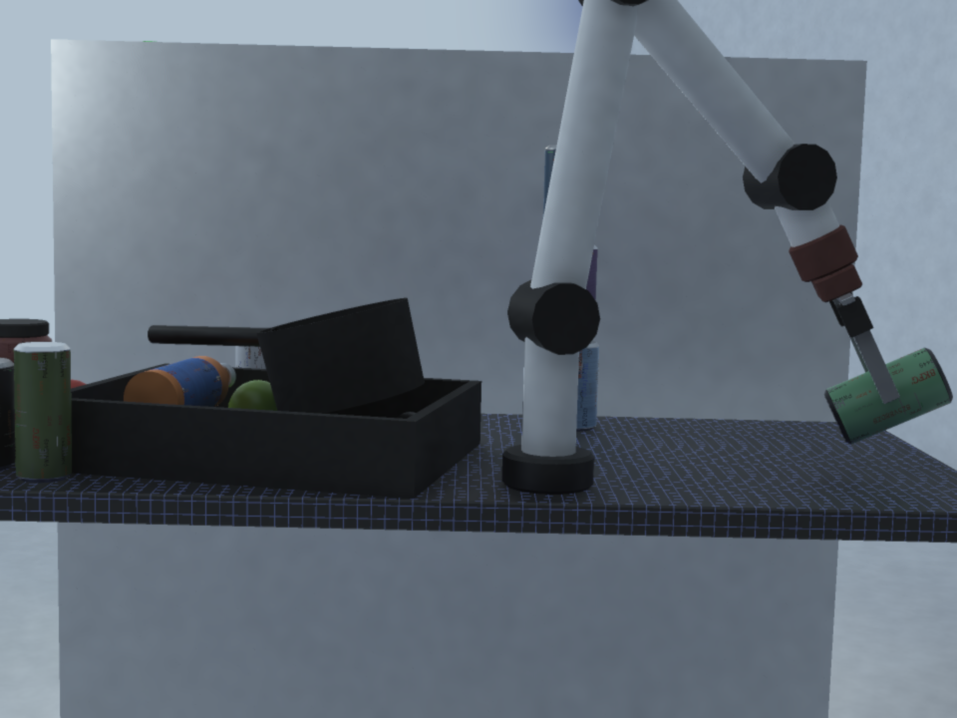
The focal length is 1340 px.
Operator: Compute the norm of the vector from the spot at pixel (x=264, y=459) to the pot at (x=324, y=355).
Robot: about 0.14 metres
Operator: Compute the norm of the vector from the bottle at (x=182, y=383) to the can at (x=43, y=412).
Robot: about 0.14 metres
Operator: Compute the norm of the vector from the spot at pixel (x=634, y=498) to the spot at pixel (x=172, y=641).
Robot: about 0.97 metres
